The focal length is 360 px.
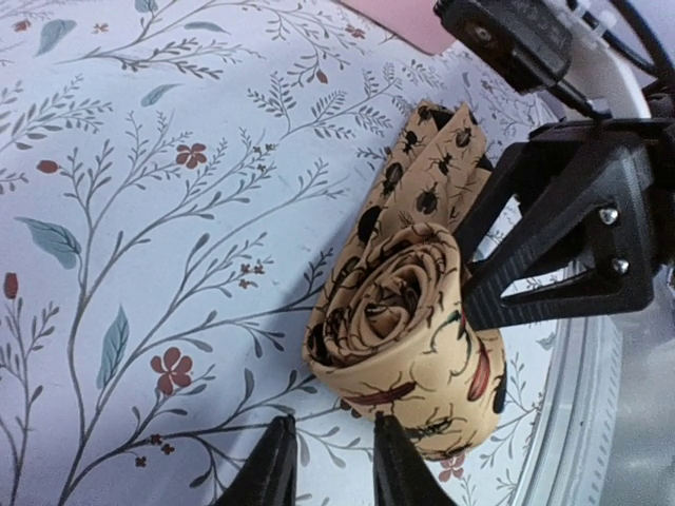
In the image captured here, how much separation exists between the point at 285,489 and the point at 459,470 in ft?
0.372

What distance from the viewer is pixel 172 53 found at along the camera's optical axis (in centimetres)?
15.7

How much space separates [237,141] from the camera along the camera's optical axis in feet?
0.512

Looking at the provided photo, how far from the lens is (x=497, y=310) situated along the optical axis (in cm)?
11.8

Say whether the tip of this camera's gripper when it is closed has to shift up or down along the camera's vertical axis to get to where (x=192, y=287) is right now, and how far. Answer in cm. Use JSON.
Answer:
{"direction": "up", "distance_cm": 3.8}

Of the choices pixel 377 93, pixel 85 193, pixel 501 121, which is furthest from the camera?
pixel 501 121

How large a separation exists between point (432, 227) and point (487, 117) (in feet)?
0.738

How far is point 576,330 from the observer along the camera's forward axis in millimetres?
237

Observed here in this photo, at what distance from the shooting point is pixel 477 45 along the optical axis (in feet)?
0.393

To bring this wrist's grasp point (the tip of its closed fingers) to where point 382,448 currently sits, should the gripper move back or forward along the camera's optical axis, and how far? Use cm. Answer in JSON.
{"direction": "back", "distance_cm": 1.8}

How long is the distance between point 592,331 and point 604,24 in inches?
10.08

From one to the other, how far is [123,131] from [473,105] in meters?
0.273

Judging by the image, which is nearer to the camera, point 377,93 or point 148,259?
point 148,259

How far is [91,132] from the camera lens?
0.123 meters

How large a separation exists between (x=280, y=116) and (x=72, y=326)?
135mm

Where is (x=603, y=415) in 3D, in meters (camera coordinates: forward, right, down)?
(0.220, 0.225, 0.140)

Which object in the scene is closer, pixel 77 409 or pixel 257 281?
pixel 77 409

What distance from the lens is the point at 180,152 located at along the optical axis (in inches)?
5.53

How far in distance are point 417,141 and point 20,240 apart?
20.8 centimetres

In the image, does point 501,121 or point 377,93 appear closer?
point 377,93

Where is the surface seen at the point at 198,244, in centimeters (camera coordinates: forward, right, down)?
(13.0, -5.1, -0.1)

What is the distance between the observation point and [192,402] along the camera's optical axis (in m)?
0.108

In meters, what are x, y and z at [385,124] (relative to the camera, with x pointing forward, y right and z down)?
(0.212, 0.032, -0.076)

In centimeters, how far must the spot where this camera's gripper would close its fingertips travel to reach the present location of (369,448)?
4.9

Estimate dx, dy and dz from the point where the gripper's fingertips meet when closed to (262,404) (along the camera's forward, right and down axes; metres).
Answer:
(0.025, -0.026, 0.004)

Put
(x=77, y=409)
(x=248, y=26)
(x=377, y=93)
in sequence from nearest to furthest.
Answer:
(x=77, y=409) < (x=248, y=26) < (x=377, y=93)

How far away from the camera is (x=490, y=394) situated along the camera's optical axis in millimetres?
109
